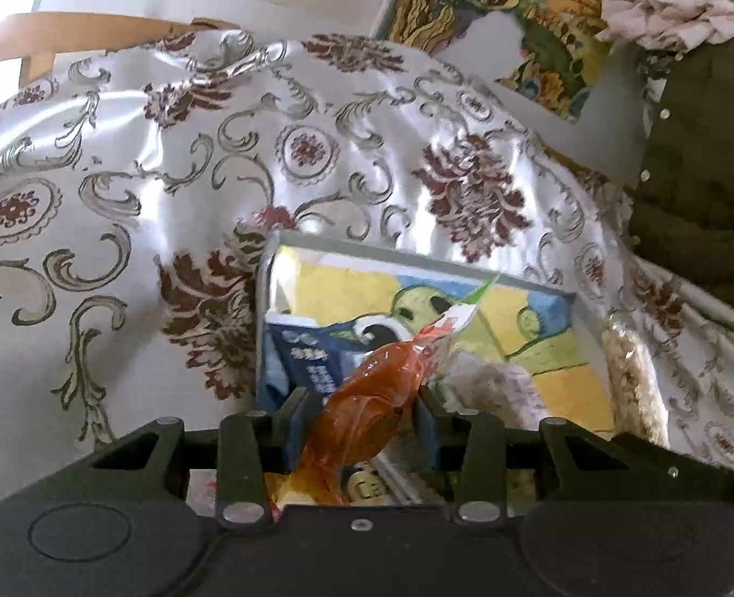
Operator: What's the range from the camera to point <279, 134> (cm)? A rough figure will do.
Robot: approximately 38 cm
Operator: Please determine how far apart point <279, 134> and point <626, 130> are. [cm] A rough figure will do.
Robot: approximately 96 cm
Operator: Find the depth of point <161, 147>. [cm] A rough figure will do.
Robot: approximately 35 cm
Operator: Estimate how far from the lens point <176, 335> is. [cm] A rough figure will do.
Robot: approximately 24 cm
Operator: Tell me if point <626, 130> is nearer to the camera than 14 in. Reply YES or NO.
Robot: NO
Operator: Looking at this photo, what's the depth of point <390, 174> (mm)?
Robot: approximately 412 mm
